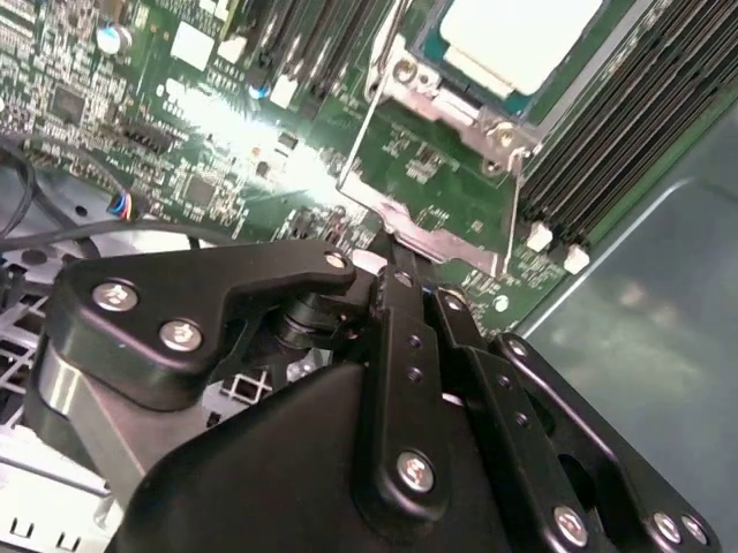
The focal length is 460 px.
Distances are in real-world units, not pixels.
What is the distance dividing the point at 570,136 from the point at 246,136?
0.431 feet

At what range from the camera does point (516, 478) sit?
71mm

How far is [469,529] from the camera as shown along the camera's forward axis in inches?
2.63

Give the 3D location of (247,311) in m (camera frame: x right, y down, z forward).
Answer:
(-0.024, 0.008, 0.092)

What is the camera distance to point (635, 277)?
0.598 ft

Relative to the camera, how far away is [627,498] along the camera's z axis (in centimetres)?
8.5

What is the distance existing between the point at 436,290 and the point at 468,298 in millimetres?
95

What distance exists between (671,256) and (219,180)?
184mm

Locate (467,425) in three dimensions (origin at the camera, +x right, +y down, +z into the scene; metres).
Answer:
(0.020, 0.030, 0.089)

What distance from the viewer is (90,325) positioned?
0.064 m

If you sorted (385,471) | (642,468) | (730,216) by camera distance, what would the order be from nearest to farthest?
(385,471)
(642,468)
(730,216)

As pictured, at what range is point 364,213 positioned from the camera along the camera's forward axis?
8.01 inches

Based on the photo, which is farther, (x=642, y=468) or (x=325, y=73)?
(x=325, y=73)

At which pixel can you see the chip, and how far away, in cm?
(519, 39), 15.8 cm

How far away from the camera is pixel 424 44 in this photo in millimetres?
162

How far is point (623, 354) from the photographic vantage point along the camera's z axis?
17.5cm

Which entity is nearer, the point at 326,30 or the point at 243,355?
the point at 243,355

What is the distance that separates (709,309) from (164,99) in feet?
0.702
